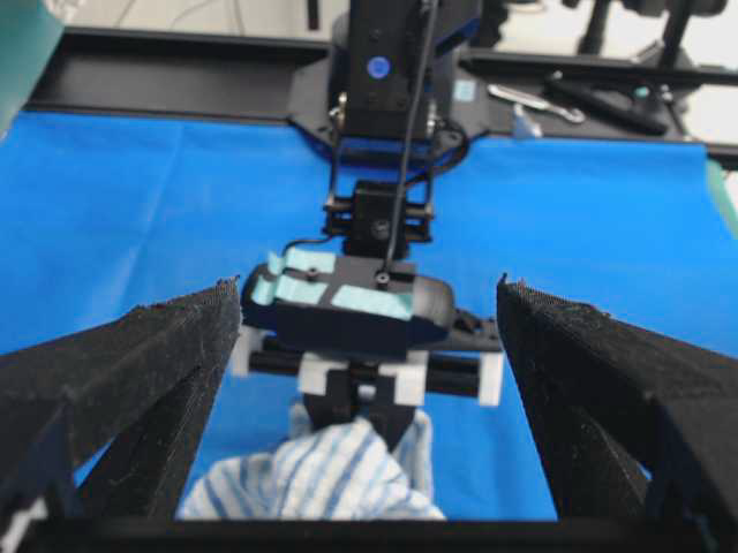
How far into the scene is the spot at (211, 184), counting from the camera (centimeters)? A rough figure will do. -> Somewhere near 68 centimeters.
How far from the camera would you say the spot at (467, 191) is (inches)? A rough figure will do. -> About 27 inches.
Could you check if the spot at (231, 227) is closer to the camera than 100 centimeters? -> yep
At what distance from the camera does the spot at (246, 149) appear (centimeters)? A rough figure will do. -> Roughly 72 centimeters from the viewpoint.
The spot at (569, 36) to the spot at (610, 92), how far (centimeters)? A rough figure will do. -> approx 16 centimeters
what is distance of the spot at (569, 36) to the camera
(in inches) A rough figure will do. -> It's roughly 39 inches from the lens.
